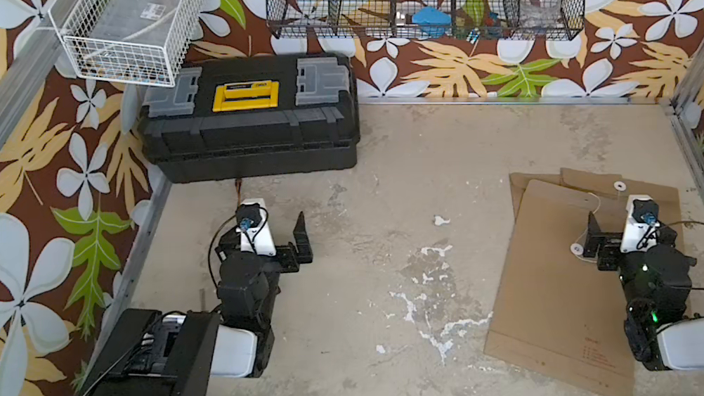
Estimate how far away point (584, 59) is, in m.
1.185
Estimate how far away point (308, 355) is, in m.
0.869
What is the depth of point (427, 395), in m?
0.822
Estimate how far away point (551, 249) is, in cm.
98.0
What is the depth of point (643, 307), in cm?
73.9
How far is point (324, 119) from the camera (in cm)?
96.8
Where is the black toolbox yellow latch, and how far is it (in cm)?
(244, 115), 97.7 cm
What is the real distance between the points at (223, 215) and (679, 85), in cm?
108.1
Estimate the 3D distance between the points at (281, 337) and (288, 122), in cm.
38.2
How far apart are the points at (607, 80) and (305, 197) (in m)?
0.753
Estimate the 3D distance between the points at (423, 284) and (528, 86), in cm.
56.6
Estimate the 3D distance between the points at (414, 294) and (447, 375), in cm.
14.8
